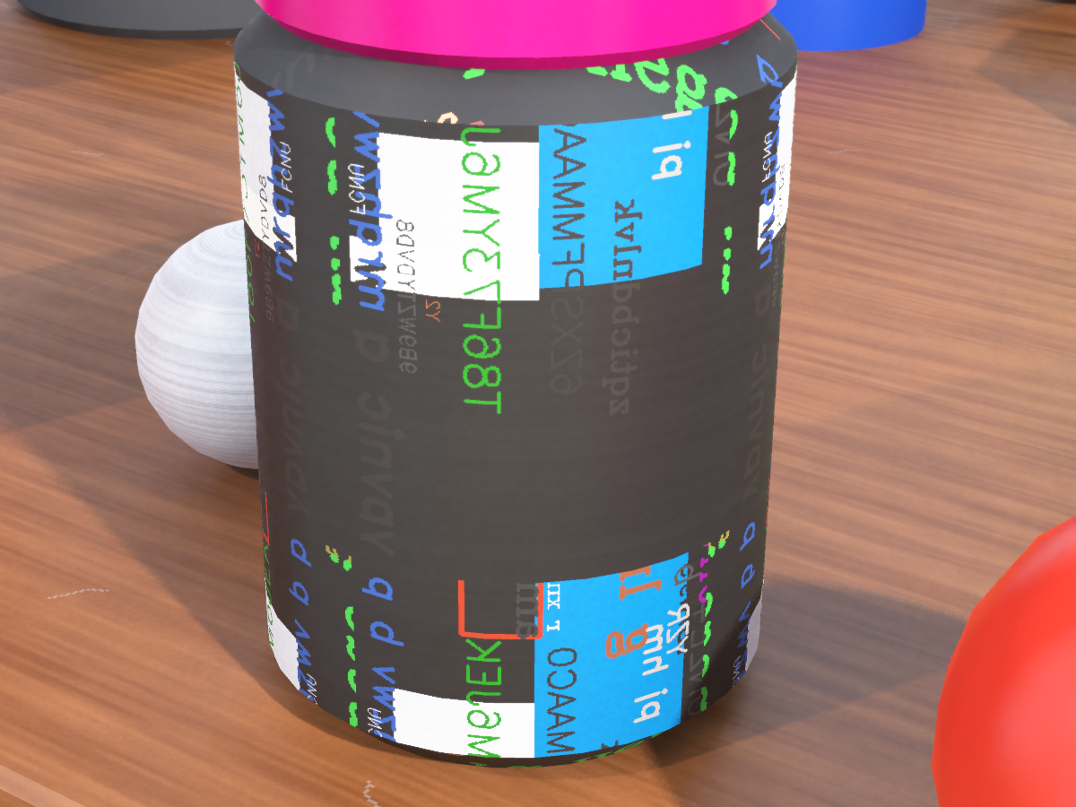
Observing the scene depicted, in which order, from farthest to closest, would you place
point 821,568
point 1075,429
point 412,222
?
point 1075,429 > point 821,568 > point 412,222

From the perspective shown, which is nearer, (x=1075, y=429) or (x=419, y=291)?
(x=419, y=291)

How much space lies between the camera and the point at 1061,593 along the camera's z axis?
206 mm

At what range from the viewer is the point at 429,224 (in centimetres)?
23.0

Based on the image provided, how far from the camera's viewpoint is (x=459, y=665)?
25.5 cm

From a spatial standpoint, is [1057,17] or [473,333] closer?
[473,333]

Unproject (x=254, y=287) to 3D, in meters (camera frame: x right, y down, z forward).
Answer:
(-0.037, -0.015, 0.257)

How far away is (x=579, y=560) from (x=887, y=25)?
384 millimetres

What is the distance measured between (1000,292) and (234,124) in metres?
0.211

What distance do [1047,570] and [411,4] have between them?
93 millimetres

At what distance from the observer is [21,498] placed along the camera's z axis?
13.23 inches

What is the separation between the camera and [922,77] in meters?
0.567

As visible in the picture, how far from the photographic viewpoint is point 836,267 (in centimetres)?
43.4

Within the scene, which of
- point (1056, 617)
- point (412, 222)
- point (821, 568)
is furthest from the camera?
point (821, 568)

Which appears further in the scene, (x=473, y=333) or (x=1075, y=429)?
(x=1075, y=429)

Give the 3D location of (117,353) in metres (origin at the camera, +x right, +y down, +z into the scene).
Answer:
(-0.082, -0.010, 0.390)

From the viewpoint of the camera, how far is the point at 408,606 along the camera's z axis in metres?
0.253

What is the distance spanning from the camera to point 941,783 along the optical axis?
0.713 feet

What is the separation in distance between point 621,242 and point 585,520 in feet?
0.119

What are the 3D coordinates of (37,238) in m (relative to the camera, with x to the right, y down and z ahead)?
(-0.112, -0.037, 0.447)

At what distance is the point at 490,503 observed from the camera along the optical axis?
0.800ft
